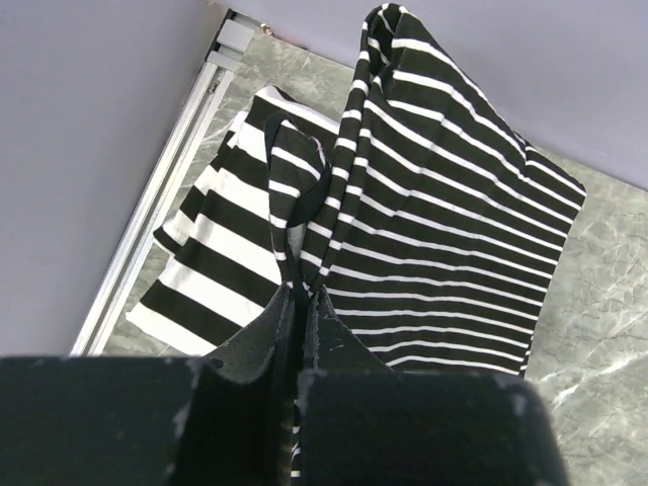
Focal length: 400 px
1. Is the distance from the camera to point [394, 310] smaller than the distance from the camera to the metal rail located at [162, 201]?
Yep
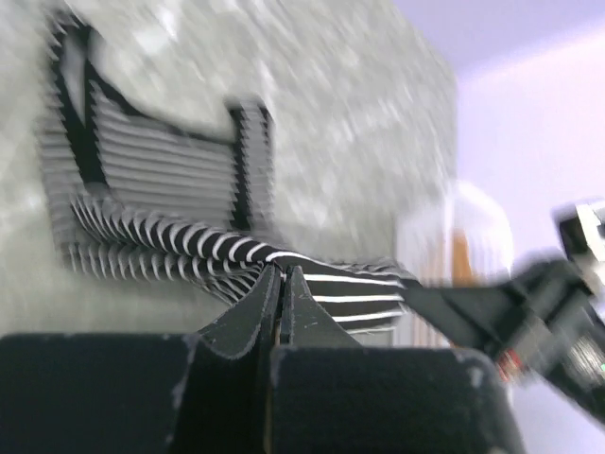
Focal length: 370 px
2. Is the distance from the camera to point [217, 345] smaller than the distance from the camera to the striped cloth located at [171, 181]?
Yep
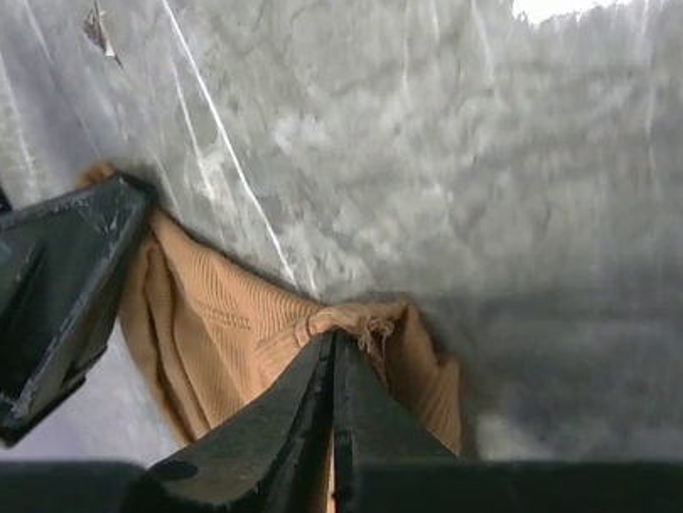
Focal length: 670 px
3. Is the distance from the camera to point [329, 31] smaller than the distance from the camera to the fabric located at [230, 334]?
Yep
